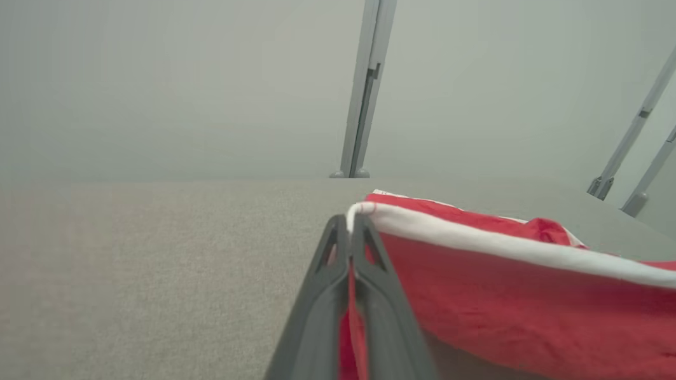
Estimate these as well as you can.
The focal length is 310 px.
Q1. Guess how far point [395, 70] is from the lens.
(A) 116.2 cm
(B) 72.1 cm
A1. B

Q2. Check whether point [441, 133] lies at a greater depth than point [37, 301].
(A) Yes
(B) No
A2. A

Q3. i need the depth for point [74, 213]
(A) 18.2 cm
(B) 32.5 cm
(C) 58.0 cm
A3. B

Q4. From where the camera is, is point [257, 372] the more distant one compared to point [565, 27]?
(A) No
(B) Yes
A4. A

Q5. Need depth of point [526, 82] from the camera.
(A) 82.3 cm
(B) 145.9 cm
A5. A

